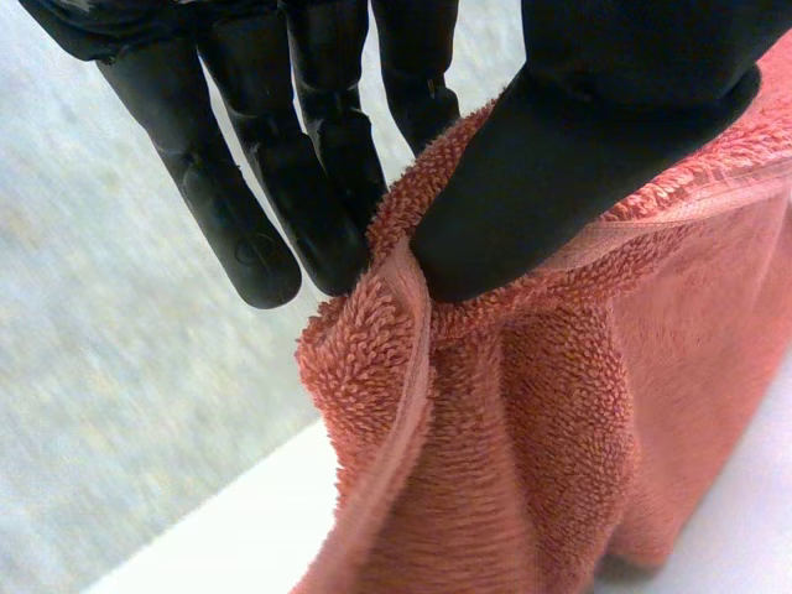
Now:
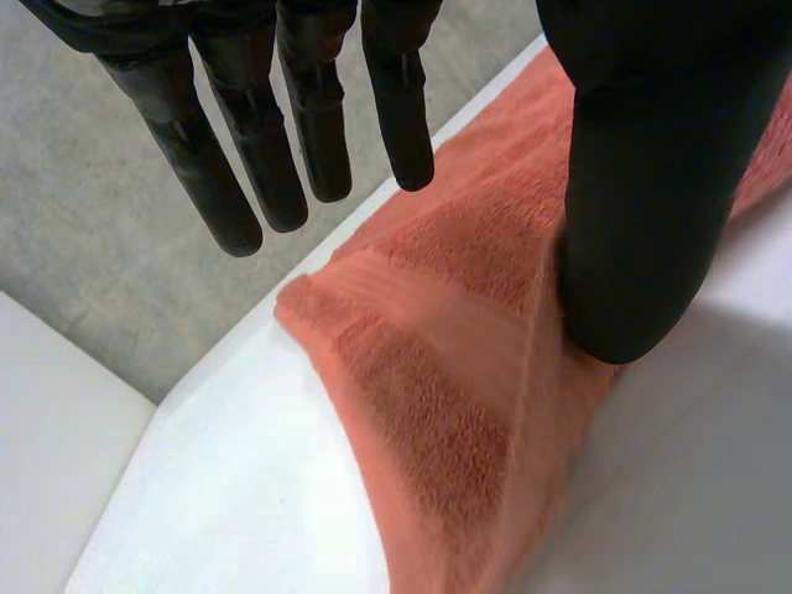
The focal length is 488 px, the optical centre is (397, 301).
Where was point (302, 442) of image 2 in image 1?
out of view
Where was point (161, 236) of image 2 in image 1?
[26, 494]
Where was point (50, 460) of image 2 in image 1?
out of view
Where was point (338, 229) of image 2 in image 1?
[219, 502]
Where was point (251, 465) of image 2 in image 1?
out of view
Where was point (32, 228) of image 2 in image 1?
out of view
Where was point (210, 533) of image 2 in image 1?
out of view
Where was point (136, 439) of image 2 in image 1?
out of view
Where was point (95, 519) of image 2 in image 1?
out of view
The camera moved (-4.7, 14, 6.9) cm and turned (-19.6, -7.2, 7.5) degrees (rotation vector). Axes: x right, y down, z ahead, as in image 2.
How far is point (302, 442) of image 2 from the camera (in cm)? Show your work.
Match in image 1: out of view, so can't triangulate
Depth by eye ≈ 23.1 cm
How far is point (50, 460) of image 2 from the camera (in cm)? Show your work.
Match in image 1: out of view, so can't triangulate
Depth by eye ≈ 41.8 cm
